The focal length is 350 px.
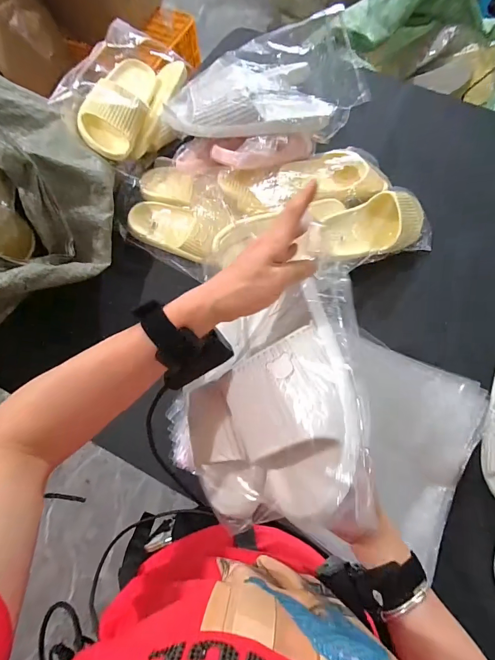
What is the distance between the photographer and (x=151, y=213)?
65.8cm

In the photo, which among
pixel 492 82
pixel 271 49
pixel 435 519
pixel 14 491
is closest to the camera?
pixel 14 491

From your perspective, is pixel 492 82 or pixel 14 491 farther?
pixel 492 82

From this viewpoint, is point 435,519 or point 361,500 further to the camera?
point 435,519

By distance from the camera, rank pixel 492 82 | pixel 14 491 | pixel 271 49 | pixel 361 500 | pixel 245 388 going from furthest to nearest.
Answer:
pixel 492 82
pixel 271 49
pixel 361 500
pixel 245 388
pixel 14 491

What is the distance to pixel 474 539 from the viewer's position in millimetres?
507

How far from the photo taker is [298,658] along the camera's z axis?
179mm

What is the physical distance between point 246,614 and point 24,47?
1528mm

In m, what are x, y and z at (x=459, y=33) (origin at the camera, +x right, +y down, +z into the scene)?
(0.706, -0.988, 1.159)

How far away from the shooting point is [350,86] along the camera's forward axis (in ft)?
2.015

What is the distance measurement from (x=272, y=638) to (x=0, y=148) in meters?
0.578

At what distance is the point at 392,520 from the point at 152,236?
0.599 meters

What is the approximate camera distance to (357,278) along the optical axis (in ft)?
2.131

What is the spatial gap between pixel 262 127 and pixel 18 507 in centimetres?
59.0

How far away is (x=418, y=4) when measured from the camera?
1065mm

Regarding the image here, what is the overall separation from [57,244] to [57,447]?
1.282ft

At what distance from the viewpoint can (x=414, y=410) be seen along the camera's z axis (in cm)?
52.6

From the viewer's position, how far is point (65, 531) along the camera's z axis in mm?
1193

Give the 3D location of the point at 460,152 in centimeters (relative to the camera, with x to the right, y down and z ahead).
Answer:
(43.8, -36.6, 71.6)

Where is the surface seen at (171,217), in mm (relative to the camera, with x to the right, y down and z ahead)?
(-139, -208, 640)

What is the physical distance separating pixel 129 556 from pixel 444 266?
0.706 meters

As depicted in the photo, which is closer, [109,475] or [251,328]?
[251,328]

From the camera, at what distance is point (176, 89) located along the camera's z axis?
2.267 ft
